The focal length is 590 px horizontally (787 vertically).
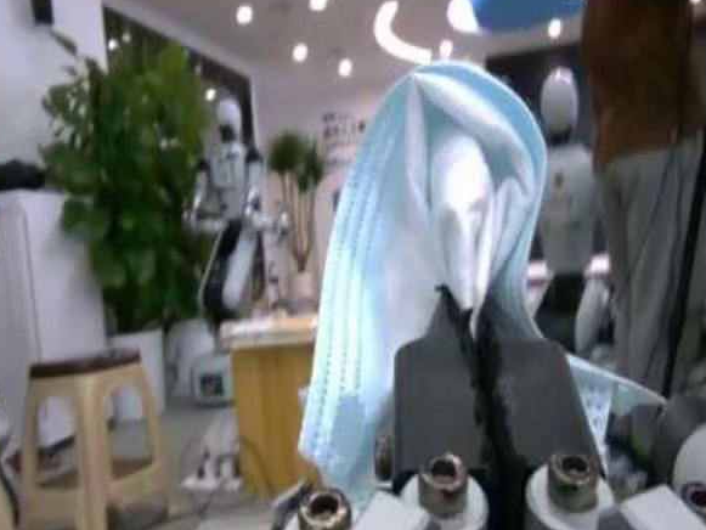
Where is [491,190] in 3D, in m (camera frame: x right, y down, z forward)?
(0.030, -0.012, 0.124)

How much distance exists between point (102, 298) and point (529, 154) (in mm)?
2969

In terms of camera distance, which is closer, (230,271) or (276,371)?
(276,371)

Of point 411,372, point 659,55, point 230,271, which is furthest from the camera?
point 230,271

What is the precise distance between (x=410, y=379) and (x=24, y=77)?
3257 millimetres

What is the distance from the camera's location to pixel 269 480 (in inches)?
72.68

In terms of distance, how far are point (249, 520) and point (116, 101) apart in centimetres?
178.3

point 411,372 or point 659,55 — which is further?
point 659,55

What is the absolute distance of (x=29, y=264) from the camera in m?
2.530

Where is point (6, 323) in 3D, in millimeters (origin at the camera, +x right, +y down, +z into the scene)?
(-1381, 186, 2532)

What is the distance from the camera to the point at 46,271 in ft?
8.534

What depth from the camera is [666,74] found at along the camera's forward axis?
1418 mm

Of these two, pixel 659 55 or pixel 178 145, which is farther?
pixel 178 145

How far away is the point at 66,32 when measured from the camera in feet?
10.454

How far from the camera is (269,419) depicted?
1.835 meters

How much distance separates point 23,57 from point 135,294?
0.961 meters

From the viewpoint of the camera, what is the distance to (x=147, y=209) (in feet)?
9.391

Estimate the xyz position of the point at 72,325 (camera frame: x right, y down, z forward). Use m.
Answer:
(-1.198, 0.202, 2.689)

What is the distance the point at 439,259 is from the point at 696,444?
0.828 metres

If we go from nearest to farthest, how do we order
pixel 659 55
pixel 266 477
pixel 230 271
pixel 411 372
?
pixel 411 372, pixel 659 55, pixel 266 477, pixel 230 271

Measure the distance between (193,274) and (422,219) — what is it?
9.749 feet

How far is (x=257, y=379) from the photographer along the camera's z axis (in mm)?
1848

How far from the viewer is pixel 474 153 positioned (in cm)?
12.7
